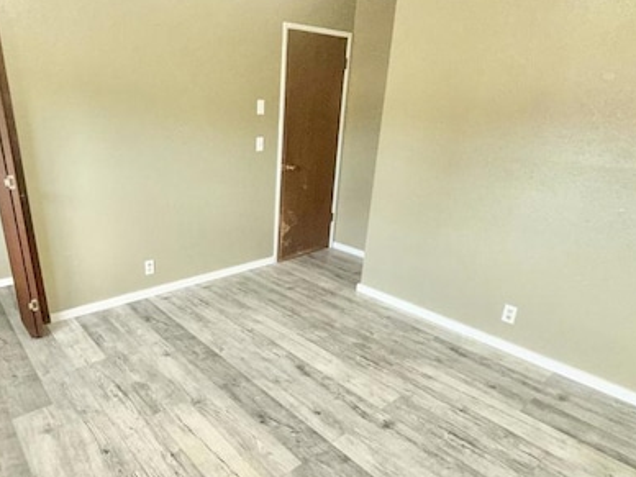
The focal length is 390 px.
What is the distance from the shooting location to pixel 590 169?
2.45 meters

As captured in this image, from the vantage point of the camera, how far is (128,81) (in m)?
2.55

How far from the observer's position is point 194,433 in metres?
1.76

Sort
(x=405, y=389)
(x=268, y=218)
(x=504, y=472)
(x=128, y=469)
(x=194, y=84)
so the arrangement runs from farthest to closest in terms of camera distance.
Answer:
(x=268, y=218), (x=194, y=84), (x=405, y=389), (x=504, y=472), (x=128, y=469)

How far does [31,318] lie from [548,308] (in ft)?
10.6

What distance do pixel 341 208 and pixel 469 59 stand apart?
2.08 meters

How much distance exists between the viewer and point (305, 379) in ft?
7.45

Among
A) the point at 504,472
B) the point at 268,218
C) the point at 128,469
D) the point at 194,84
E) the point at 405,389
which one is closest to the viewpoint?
the point at 128,469

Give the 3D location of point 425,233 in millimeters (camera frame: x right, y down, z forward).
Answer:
(720, -15, 3093)

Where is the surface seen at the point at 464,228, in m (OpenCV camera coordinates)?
(0.92, -0.05, 2.91)

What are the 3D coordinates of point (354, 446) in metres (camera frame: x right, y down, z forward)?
(0.15, 0.99, 1.85)

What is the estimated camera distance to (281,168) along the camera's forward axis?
378 cm

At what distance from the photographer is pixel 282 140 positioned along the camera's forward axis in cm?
371

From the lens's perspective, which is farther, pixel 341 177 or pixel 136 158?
pixel 341 177

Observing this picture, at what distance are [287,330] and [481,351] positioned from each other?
1.27 m

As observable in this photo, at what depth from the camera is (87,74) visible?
236 centimetres

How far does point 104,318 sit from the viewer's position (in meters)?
2.60

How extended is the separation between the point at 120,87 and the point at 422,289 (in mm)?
2603

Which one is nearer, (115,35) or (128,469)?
(128,469)

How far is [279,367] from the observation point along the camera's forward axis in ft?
7.67

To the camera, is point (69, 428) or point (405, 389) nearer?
point (69, 428)

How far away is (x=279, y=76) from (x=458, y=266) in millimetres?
2139

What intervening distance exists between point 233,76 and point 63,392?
103 inches
